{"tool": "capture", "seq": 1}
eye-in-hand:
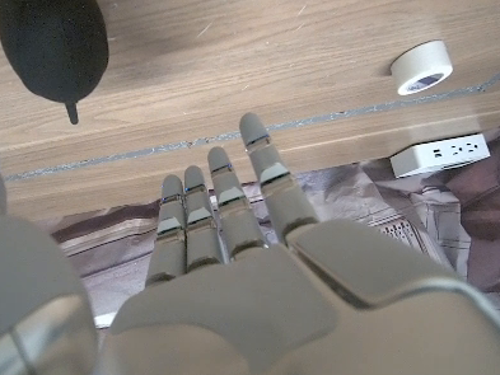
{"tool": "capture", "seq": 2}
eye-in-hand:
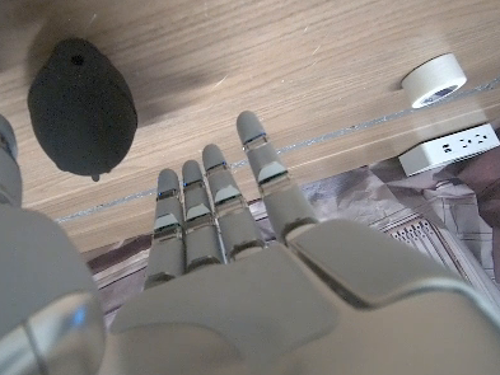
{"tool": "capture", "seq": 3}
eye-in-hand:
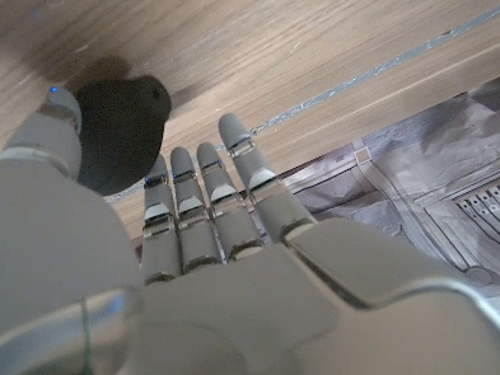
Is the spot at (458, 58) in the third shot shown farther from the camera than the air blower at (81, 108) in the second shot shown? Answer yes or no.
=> Yes
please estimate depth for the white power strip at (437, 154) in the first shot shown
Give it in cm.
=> 65.4
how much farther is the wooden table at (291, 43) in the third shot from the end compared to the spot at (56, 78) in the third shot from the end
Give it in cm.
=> 11.3
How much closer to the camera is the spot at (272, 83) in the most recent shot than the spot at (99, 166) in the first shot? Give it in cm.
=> 13.4
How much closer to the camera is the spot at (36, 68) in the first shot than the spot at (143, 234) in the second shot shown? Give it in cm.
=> 46.0
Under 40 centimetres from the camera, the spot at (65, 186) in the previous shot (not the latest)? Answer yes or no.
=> Yes
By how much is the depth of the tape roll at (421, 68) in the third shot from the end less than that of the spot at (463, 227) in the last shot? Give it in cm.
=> 23.4
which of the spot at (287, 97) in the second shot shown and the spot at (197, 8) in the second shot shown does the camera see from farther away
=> spot at (287, 97) in the second shot shown
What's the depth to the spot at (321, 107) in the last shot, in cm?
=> 32.6
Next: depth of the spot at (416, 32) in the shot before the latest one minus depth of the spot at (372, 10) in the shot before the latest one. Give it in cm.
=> 4.7
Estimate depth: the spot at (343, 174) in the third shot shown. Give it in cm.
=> 56.8
